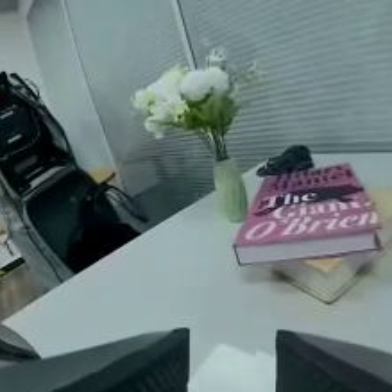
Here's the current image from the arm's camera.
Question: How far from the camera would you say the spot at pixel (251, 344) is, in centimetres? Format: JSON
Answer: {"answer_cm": 25.2}

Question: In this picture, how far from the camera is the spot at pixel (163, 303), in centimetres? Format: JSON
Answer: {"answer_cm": 36.4}

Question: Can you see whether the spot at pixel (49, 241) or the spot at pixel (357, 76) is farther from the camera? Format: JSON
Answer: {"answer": "spot at pixel (49, 241)"}

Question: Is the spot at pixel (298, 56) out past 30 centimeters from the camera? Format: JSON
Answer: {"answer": true}

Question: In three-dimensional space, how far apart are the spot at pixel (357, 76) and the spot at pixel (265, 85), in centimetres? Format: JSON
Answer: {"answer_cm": 30.9}

